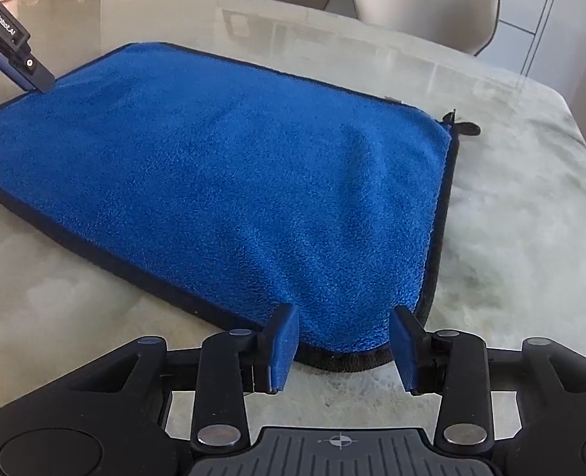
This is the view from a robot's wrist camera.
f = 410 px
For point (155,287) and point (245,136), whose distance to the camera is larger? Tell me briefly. Point (245,136) is deeper.
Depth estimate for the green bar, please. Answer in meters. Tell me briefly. This image doesn't seem to have a green bar in it.
